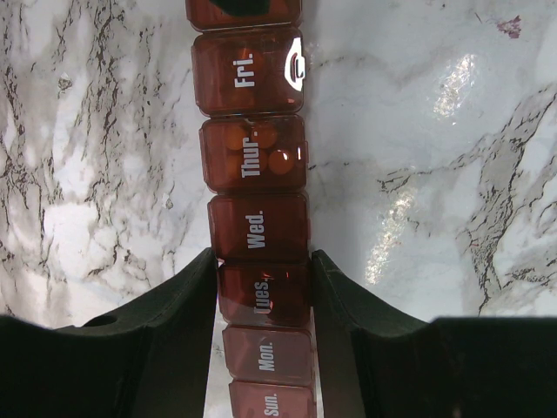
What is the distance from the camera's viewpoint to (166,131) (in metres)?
0.151

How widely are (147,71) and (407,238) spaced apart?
0.438ft

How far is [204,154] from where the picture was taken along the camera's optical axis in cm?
12.8

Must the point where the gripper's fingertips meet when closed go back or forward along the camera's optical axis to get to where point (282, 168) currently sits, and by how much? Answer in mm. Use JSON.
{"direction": "back", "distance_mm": 26}

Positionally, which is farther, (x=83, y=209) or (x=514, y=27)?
(x=83, y=209)

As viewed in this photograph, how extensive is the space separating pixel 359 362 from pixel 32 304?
7.87 inches

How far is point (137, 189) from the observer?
160 millimetres

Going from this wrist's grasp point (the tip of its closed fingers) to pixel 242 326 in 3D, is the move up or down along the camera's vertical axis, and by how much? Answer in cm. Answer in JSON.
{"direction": "down", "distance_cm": 3.0}

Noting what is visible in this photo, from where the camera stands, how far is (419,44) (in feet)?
0.422

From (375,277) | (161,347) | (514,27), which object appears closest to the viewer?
(161,347)

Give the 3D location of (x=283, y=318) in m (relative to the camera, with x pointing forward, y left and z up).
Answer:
(0.139, -0.001, -0.043)

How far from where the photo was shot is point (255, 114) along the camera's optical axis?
0.122 meters

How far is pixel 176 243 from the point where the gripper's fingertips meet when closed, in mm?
47

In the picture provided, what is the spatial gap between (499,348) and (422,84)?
0.123m

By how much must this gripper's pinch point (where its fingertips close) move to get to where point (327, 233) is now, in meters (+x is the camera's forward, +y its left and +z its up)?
(0.005, -0.027, 0.009)

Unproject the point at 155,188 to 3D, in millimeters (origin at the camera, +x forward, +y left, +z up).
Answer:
(159, 59, 11)

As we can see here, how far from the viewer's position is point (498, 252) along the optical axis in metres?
0.146

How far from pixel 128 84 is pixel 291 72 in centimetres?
7.7

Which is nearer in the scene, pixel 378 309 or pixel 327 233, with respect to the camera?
pixel 378 309

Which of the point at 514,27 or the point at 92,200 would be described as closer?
the point at 514,27

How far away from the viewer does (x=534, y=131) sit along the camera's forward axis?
0.132 meters

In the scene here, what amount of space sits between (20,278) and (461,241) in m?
0.224

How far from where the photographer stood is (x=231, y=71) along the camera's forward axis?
4.64 inches

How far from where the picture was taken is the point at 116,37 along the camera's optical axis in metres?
0.142

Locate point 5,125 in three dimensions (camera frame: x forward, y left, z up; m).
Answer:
(0.160, 0.131, 0.041)

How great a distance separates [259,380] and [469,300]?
0.101 meters

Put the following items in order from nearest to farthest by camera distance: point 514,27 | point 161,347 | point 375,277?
point 161,347, point 514,27, point 375,277
